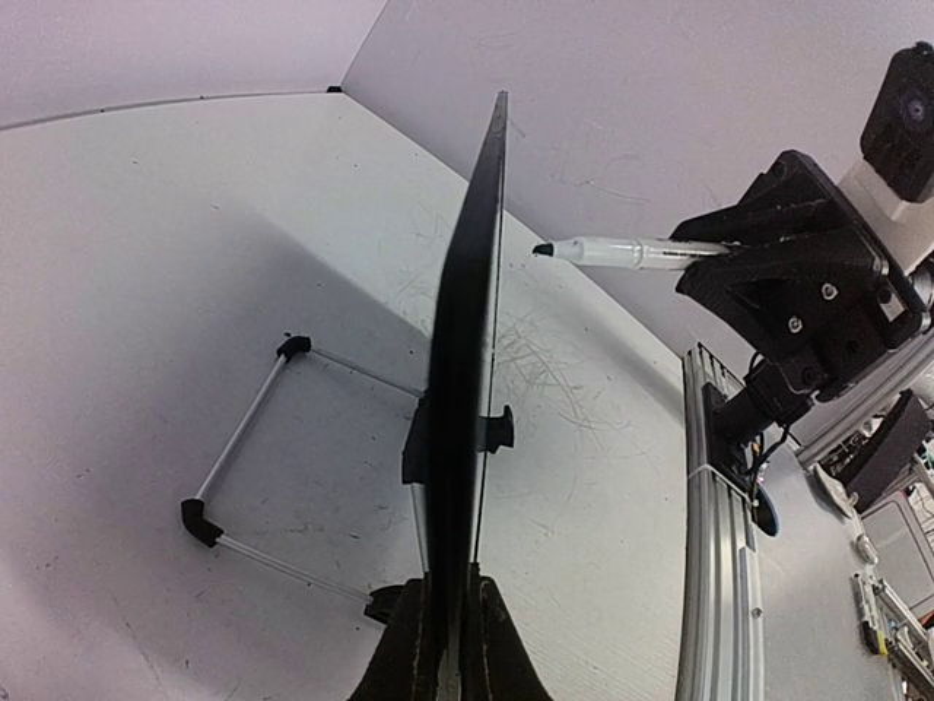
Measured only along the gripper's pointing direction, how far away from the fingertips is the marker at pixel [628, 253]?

Around 7.6 centimeters

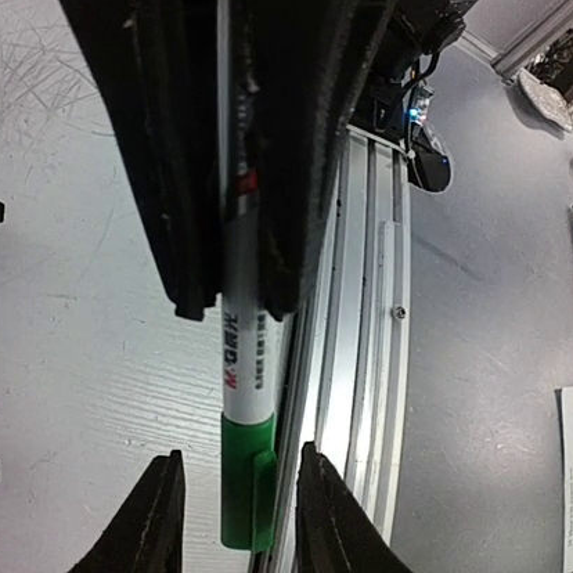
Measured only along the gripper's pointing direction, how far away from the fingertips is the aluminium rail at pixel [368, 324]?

Around 22.8 centimeters

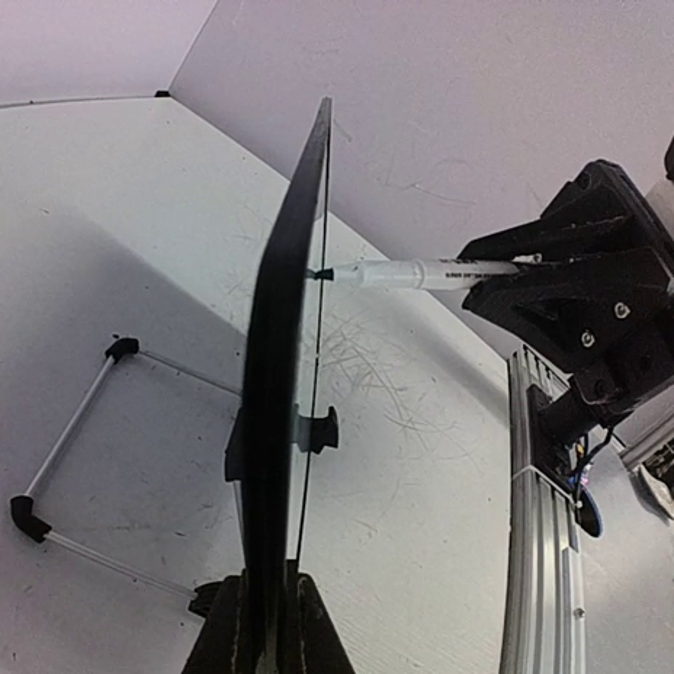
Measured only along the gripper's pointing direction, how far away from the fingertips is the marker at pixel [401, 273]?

Around 8.4 centimeters

